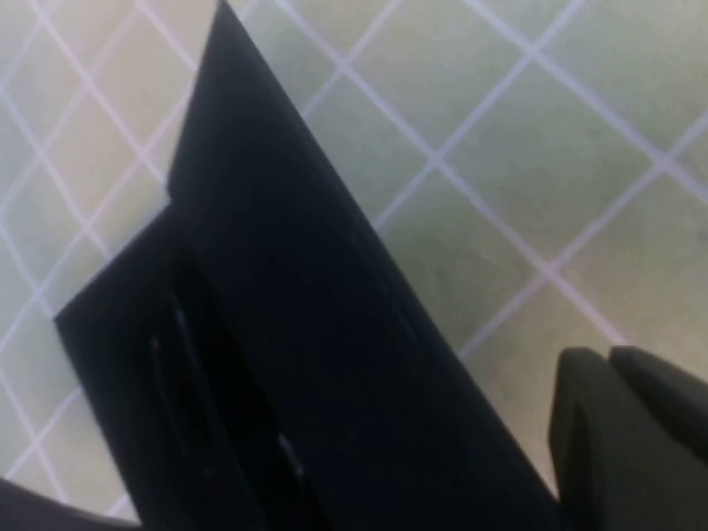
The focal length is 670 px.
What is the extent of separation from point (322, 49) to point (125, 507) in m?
0.18

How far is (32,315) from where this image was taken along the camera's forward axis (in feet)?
0.95

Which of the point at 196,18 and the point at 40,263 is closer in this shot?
the point at 196,18

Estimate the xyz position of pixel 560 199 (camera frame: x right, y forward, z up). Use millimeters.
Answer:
(56, 181, 22)

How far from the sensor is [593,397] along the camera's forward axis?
0.307ft

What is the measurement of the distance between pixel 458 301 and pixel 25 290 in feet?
0.65

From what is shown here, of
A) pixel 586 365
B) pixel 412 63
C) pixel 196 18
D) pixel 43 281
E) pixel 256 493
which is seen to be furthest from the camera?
pixel 43 281

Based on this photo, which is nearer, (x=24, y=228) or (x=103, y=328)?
(x=103, y=328)

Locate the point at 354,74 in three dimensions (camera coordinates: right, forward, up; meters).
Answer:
(0.001, 0.216, 0.066)

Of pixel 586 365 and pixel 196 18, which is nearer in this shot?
pixel 586 365

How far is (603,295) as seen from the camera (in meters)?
0.17

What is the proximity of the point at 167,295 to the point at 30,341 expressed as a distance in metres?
0.12

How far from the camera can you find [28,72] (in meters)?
0.30

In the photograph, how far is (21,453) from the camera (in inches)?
11.31

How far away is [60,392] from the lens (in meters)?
0.28

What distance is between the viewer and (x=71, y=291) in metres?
0.28

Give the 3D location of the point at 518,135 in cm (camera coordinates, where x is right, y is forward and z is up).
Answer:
(4.6, 18.8, 4.0)

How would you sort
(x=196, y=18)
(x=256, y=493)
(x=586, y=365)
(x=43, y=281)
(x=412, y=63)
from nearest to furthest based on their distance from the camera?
(x=586, y=365) < (x=256, y=493) < (x=412, y=63) < (x=196, y=18) < (x=43, y=281)

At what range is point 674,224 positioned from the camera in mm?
167

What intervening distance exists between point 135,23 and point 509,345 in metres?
0.20

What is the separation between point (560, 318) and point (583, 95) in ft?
0.20

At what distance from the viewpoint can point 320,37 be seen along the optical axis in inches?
8.81

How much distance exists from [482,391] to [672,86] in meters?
0.09
